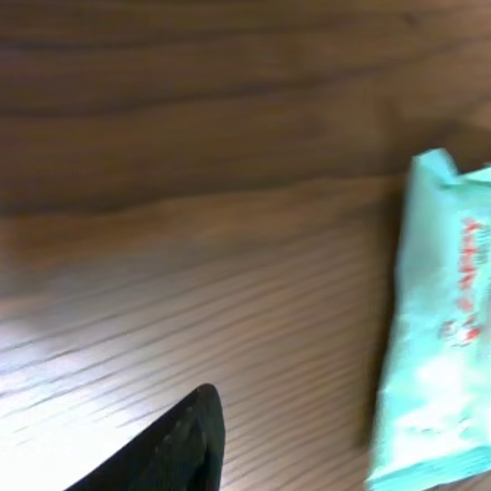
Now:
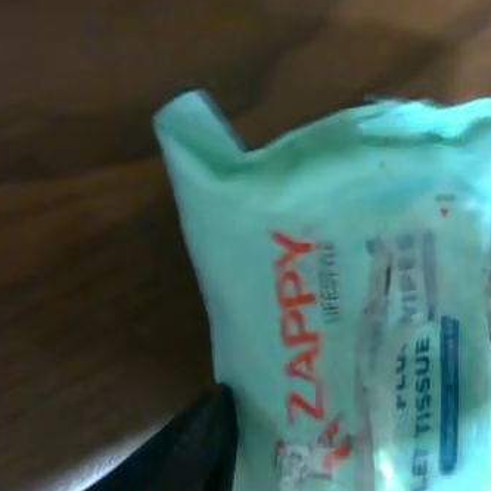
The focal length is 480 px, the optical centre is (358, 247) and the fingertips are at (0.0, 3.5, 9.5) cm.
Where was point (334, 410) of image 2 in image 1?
[474, 310]
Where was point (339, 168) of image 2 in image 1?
[488, 193]
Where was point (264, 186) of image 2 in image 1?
[458, 196]
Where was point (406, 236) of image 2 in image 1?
out of view
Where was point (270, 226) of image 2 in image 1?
[460, 214]
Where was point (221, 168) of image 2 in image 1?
[441, 185]
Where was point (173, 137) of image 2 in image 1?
[424, 168]
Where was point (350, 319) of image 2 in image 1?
[489, 265]
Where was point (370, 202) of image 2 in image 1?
out of view
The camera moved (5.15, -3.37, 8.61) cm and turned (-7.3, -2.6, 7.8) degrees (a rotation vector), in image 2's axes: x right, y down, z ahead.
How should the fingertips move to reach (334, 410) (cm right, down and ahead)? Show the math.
Same point in image 1: (474, 310)
Lens distortion: small
Without the rotation = (474, 310) rotated by (7.3, 2.6, -7.8) degrees = (500, 231)
Shift in y = 231 − 410 = -179 px
Pixels from centre = 231 − 247 = -16 px
Depth = (focal length × move down − pixels from centre × move ahead) ÷ shift = (480 × (-3.37) − (-16) × 8.61) ÷ (-179) = (-1617.6 − (-137.76)) ÷ (-179) = -1479.84 ÷ (-179) = 8.3 cm
Right of the camera = (x − centre x) × depth ÷ focal length = (334 − 358) × 8.3 ÷ 480 = -0.4 cm
Down from the camera = (y − centre y) × depth ÷ focal length = (410 − 247) × 8.3 ÷ 480 = 2.8 cm
From the fingertips = (right, down, depth) − fingertips = (-0.4, 2.8, 8.3) − (0.0, 3.5, 9.5) = (-0.4, -0.7, -1.2) cm
Would the fingertips close on that exact spot? maybe
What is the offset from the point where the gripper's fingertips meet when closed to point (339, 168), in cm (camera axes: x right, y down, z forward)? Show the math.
Same point in image 1: (488, 193)
Lens distortion: small
Without the rotation = (488, 193) rotated by (7.3, 2.6, -7.8) degrees = (502, 109)
Shift in x = 502 − 339 = 163 px
Pixels from centre = 502 − 358 = 144 px
Depth = (focal length × move right − pixels from centre × move ahead) ÷ shift = (480 × 5.15 − 144 × 8.61) ÷ 163 = (2472 − 1239.84) ÷ 163 = 1232.16 ÷ 163 = 7.6 cm
Right of the camera = (x − centre x) × depth ÷ focal length = (339 − 358) × 7.6 ÷ 480 = -0.3 cm
Down from the camera = (y − centre y) × depth ÷ focal length = (168 − 247) × 7.6 ÷ 480 = -1.3 cm
From the fingertips = (right, down, depth) − fingertips = (-0.3, -1.3, 7.6) − (0.0, 3.5, 9.5) = (-0.3, -4.8, -1.9) cm
Would the fingertips close on that exact spot? no
